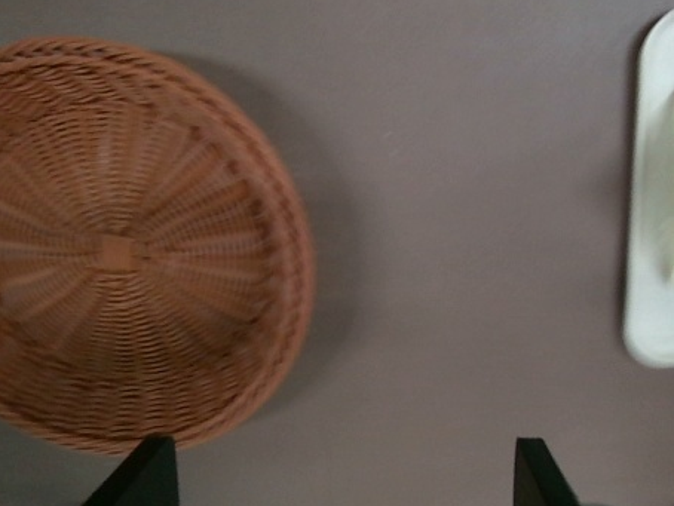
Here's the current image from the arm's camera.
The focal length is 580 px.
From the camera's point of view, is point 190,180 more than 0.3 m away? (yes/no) Yes.
